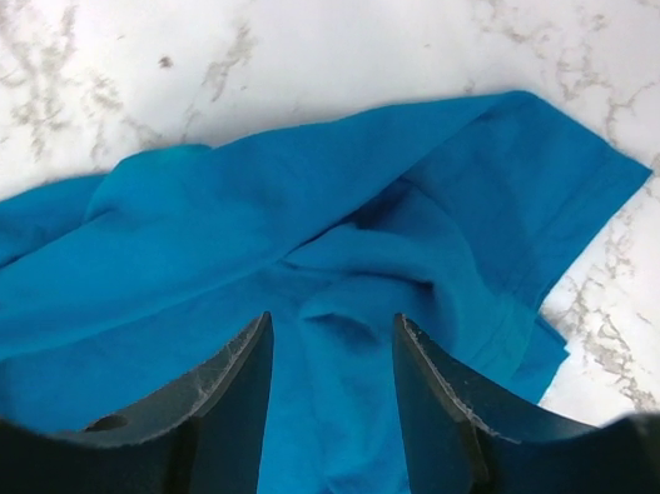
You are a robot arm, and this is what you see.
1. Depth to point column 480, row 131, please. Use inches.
8.9 inches
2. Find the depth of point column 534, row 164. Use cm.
22.6 centimetres
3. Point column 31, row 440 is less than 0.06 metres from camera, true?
yes
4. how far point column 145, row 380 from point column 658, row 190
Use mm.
290 millimetres
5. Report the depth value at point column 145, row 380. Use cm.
29.0 centimetres
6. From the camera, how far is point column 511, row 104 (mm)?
221 millimetres
